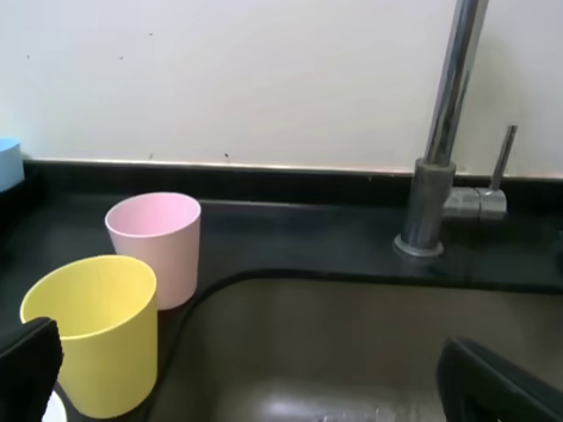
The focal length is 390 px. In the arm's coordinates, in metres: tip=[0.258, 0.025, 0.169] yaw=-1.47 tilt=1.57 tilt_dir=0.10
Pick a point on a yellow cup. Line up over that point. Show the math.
Yellow cup: at (96, 295)
Spot straight below the gripper: below the picture
Error right in the picture: about -0.114 m
Error up in the picture: about 0.138 m
Picture right, in the arm's axes = (cos(yaw), sin(yaw)) = (cos(-1.47), sin(-1.47)) = (0.101, -0.995)
Picture up, in the arm's axes = (-sin(yaw), cos(yaw)) = (0.995, 0.101)
Move = error right * picture right + error up * picture up = -0.114 * (0.101, -0.995) + 0.138 * (0.995, 0.101) = (0.126, 0.127) m
Target = tip + move = (0.258, 0.025) + (0.126, 0.127) = (0.384, 0.152) m
Length of the move = sqrt(0.126^2 + 0.127^2) = 0.179 m
Lined up before moving (within 0.02 m)? 0.179 >= 0.02, so no
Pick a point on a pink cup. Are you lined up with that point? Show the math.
Pink cup: at (153, 219)
Spot straight below the gripper: below the picture
Error right in the picture: about -0.096 m
Error up in the picture: about 0.236 m
Picture right, in the arm's axes = (cos(yaw), sin(yaw)) = (cos(-1.47), sin(-1.47)) = (0.101, -0.995)
Picture up, in the arm's axes = (-sin(yaw), cos(yaw)) = (0.995, 0.101)
Move = error right * picture right + error up * picture up = -0.096 * (0.101, -0.995) + 0.236 * (0.995, 0.101) = (0.225, 0.119) m
Target = tip + move = (0.258, 0.025) + (0.225, 0.119) = (0.483, 0.144) m
Length of the move = sqrt(0.225^2 + 0.119^2) = 0.255 m
Lined up (within 0.02 m)? 0.255 >= 0.02, so no
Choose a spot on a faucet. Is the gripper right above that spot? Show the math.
Faucet: at (439, 200)
Spot straight below the gripper: below the picture
Error right in the picture: about 0.173 m
Error up in the picture: about 0.268 m
Picture right, in the arm's axes = (cos(yaw), sin(yaw)) = (cos(-1.47), sin(-1.47)) = (0.101, -0.995)
Picture up, in the arm's axes = (-sin(yaw), cos(yaw)) = (0.995, 0.101)
Move = error right * picture right + error up * picture up = 0.173 * (0.101, -0.995) + 0.268 * (0.995, 0.101) = (0.284, -0.145) m
Target = tip + move = (0.258, 0.025) + (0.284, -0.145) = (0.542, -0.120) m
Length of the move = sqrt(0.284^2 + (-0.145)^2) = 0.319 m
Lined up (within 0.02 m)? 0.319 >= 0.02, so no
